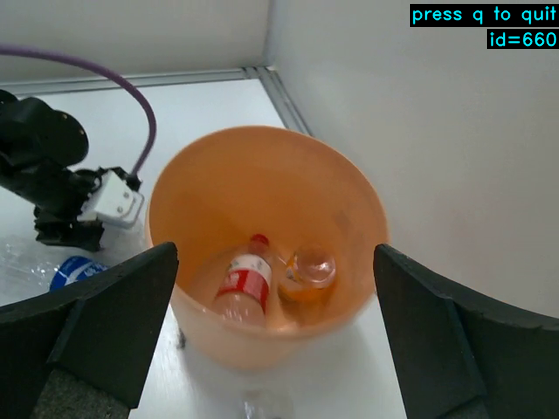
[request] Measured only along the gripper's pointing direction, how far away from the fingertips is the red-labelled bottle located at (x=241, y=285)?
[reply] Roughly 103 mm ahead of the tips.
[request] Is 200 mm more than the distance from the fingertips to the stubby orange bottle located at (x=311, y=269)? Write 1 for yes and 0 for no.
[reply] 0
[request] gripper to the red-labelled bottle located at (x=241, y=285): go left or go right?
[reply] It's left for the red-labelled bottle located at (x=241, y=285).
